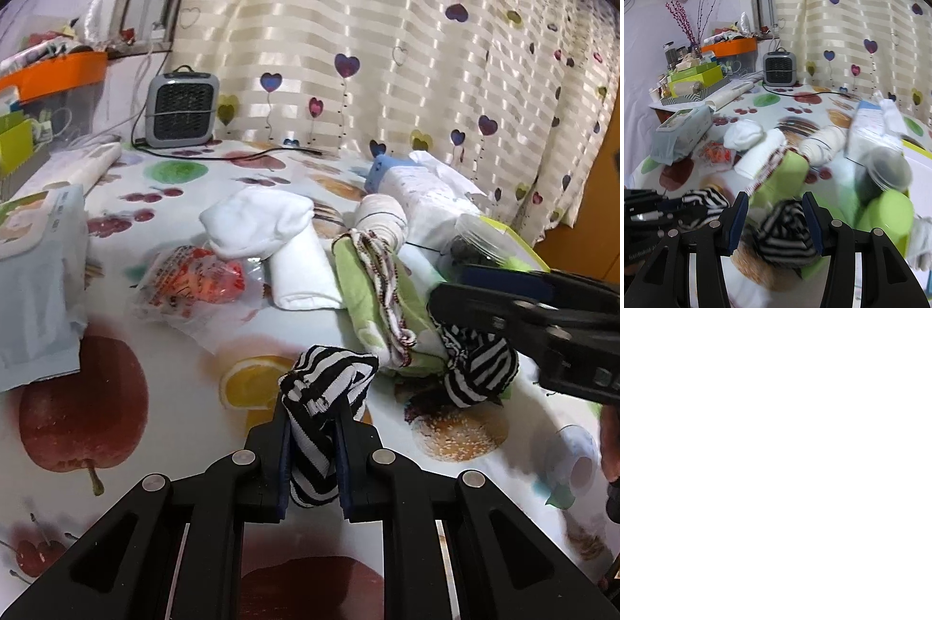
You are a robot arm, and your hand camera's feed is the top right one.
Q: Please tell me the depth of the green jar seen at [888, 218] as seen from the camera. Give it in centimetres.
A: Approximately 9.4 cm
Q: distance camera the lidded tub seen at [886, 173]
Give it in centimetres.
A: Approximately 13.1 cm
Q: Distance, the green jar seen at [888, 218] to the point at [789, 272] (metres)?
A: Approximately 0.113 m
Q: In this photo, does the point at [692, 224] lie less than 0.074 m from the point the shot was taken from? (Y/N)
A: N
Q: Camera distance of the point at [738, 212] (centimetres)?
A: Approximately 9.0 cm
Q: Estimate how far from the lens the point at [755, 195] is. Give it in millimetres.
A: Approximately 152 mm
